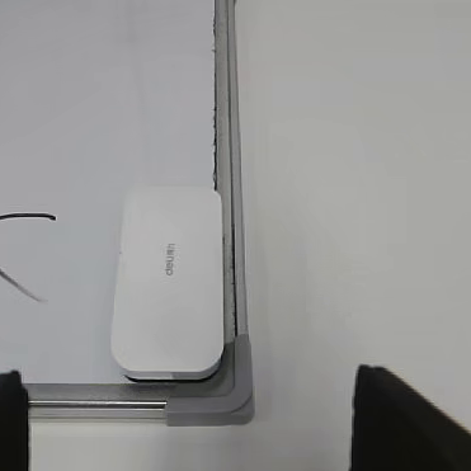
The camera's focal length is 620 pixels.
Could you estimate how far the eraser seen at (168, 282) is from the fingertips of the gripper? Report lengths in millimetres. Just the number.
234
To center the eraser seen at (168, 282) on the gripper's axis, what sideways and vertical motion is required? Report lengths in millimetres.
7 to the left / 73 down
